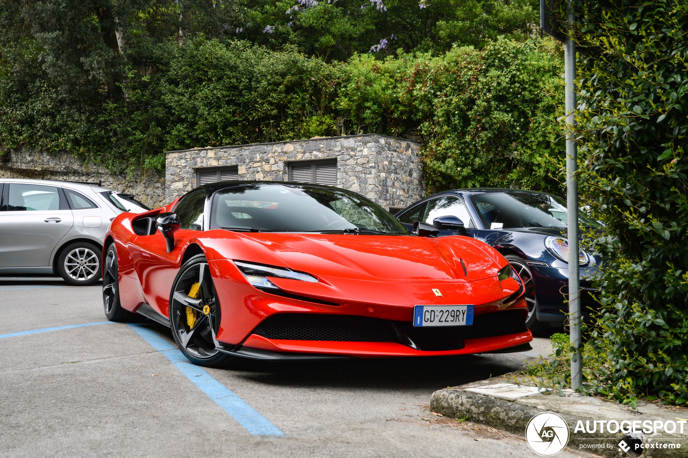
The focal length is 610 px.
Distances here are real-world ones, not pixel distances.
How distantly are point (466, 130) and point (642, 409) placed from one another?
1402cm

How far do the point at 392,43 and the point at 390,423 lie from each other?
2686 cm

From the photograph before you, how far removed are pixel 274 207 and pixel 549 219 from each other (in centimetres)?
332

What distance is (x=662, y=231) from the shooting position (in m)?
2.66

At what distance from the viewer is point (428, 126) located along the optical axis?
1670cm

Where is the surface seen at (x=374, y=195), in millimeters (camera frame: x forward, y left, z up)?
(15641, -790, 863)

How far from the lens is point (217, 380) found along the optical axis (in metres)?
3.72

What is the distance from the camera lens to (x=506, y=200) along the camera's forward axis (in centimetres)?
680

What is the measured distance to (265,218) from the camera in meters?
4.48

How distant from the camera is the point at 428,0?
26.2 metres

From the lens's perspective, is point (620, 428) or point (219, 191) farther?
point (219, 191)

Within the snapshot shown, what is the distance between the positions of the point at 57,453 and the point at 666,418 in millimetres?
2477

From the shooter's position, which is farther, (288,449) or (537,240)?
(537,240)

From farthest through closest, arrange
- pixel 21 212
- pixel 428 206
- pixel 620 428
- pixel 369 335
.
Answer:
1. pixel 21 212
2. pixel 428 206
3. pixel 369 335
4. pixel 620 428

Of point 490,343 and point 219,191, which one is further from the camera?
point 219,191

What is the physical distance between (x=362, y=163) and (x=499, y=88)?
13.0 ft

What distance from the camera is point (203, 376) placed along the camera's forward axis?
380cm

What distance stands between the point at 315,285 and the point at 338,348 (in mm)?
371

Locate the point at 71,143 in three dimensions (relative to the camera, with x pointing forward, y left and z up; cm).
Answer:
(2262, 1012, 319)

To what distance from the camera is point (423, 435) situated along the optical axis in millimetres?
2768

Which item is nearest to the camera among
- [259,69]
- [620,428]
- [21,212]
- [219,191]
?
[620,428]

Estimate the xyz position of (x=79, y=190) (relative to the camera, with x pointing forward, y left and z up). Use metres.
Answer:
(9.71, 4.22, 0.62)

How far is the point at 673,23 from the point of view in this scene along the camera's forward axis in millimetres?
2633
